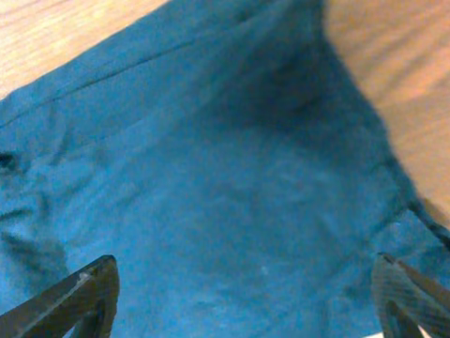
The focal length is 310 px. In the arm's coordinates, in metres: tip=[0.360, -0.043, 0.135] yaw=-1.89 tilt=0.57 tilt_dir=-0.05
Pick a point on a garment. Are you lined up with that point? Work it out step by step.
Garment: at (187, 156)
Spot straight below the gripper: (275, 234)
Error right in the picture ≈ -0.074 m
Error up in the picture ≈ 0.063 m
Picture right, in the arm's axes = (cos(yaw), sin(yaw)) = (cos(-1.89), sin(-1.89)) = (-0.314, -0.949)
Picture up, in the arm's axes = (-sin(yaw), cos(yaw)) = (0.949, -0.314)
Move = error right · picture right + error up · picture up = -0.074 · (-0.314, -0.949) + 0.063 · (0.949, -0.314) = (0.083, 0.050) m
Goal = tip + move = (0.360, -0.043) + (0.083, 0.050) = (0.443, 0.007) m
Length of the move = √(0.083² + 0.050²) = 0.097 m
Lined up (within 0.02 m)? 0.097 ≥ 0.02, so no
